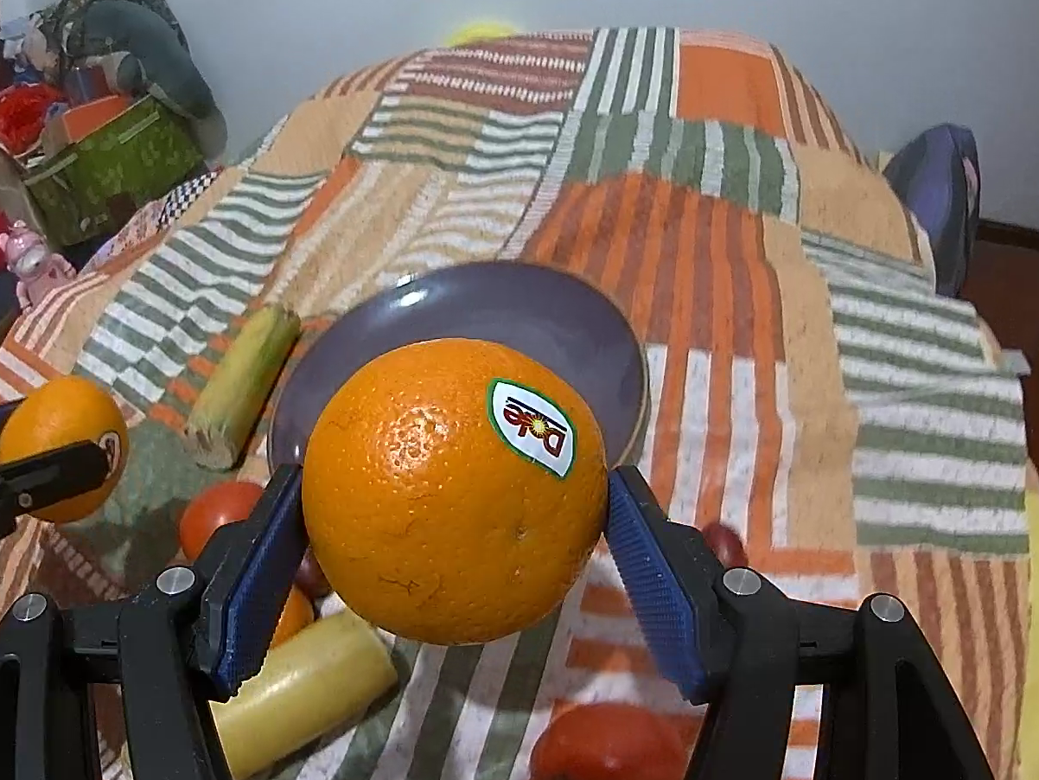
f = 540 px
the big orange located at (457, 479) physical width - 6 centimeters
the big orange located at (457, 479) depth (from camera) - 9 centimeters
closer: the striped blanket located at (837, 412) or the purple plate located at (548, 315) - the striped blanket
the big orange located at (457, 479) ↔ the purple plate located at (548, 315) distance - 21 centimeters
